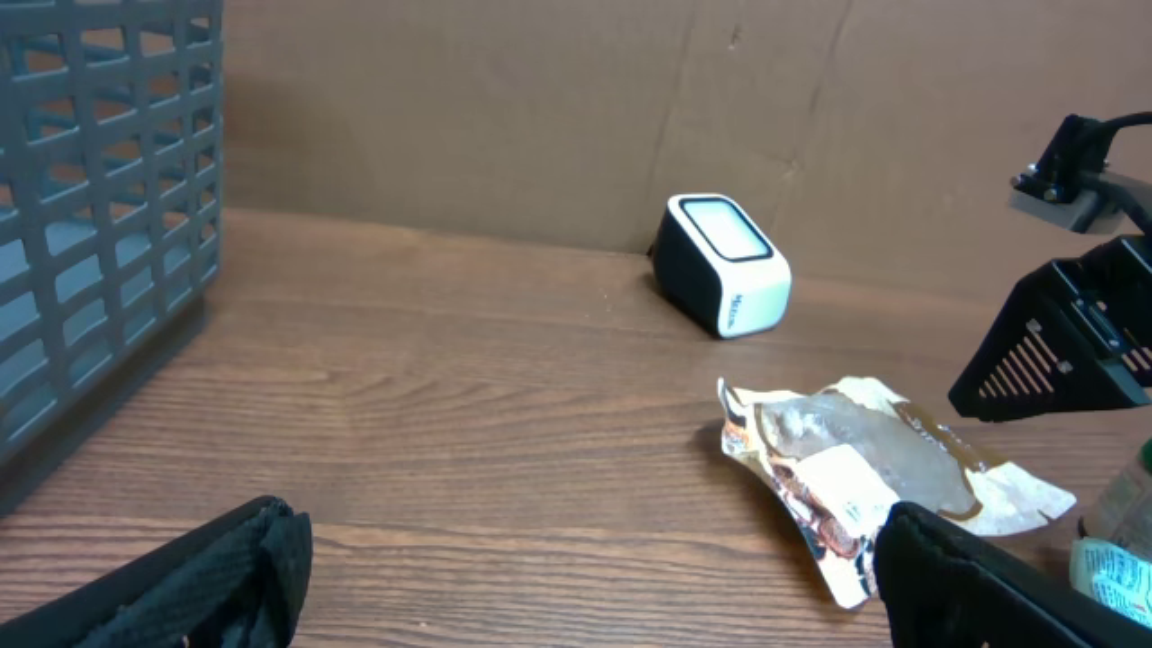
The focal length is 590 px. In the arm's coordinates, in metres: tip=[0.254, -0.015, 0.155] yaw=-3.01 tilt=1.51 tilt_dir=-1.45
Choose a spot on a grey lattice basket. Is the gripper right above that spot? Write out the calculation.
Grey lattice basket: pixel (110, 63)
Going straight down, the gripper lands: below the image
Error right in the image ≈ -0.208 m
Error up in the image ≈ 0.210 m
Image right, in the arm's axes = (cos(yaw), sin(yaw)) = (cos(-3.01), sin(-3.01)) = (-0.991, -0.131)
Image up, in the arm's axes = (-sin(yaw), cos(yaw)) = (0.131, -0.991)
Move = error right * image right + error up * image up = -0.208 * (-0.991, -0.131) + 0.210 * (0.131, -0.991) = (0.234, -0.181) m
New position = tip + move = (0.254, -0.015) + (0.234, -0.181) = (0.488, -0.196) m
Distance to move = sqrt(0.234^2 + (-0.181)^2) = 0.296 m
Lined up (within 0.02 m)? 0.296 >= 0.02, so no
